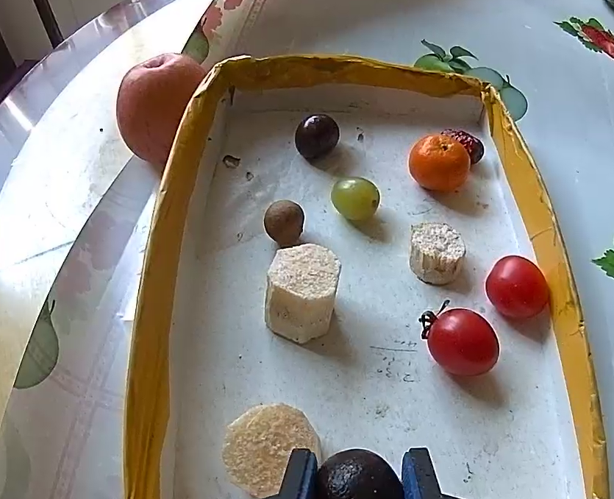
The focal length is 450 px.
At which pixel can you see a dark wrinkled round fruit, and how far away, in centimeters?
(360, 497), 9.8 centimeters

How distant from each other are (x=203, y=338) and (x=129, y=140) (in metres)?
0.147

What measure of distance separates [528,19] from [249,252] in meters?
0.347

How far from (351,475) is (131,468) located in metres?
0.088

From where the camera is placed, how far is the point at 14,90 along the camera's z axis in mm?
461

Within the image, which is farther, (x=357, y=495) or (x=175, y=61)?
(x=175, y=61)

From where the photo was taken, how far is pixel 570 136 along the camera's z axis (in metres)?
0.304

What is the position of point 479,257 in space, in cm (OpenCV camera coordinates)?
(9.5, 0.2, 23.9)

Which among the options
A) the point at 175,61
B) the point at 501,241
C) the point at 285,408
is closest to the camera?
the point at 285,408

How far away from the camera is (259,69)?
11.13 inches

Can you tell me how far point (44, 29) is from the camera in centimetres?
91.0

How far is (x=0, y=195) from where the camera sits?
349mm

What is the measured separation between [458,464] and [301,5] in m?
0.376

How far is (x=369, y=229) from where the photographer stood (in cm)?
25.2

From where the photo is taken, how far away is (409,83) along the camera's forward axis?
29.4 cm

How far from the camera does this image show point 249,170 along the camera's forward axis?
277 millimetres

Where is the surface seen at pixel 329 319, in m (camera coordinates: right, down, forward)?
(0.010, 0.032, 0.208)

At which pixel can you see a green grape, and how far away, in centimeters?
[355, 198], 24.3 centimeters

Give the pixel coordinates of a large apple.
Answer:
[156, 106]

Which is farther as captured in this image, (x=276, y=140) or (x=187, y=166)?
(x=276, y=140)
